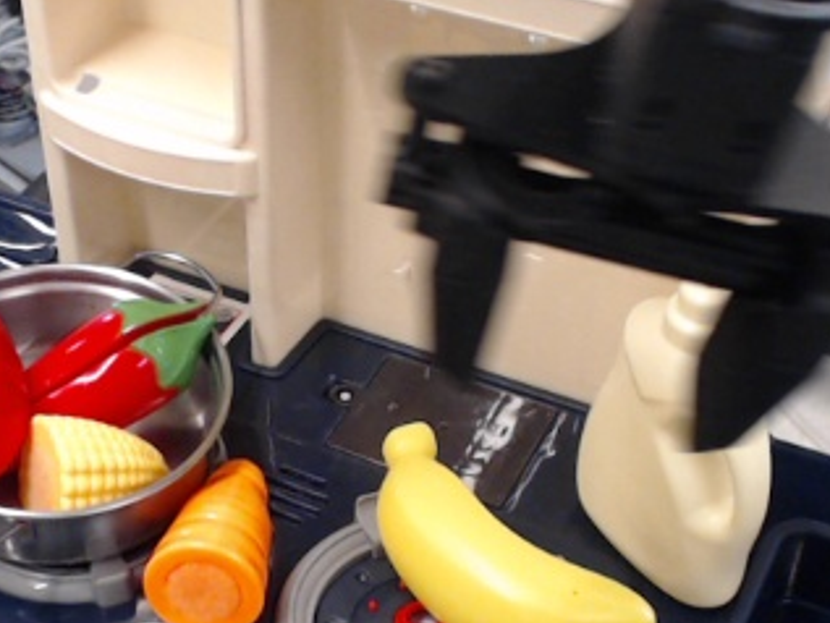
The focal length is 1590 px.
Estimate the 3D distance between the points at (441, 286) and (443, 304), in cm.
0.5
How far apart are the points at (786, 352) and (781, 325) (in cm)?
0.7
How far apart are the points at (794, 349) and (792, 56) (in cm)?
6.3
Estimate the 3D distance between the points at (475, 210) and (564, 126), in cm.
2.1
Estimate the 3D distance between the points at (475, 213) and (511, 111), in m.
0.019
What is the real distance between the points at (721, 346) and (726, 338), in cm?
0.3
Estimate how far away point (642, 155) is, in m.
0.270
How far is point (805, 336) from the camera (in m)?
0.291
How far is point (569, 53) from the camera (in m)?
0.290
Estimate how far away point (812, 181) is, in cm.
27.9
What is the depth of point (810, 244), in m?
0.291
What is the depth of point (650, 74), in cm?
25.7
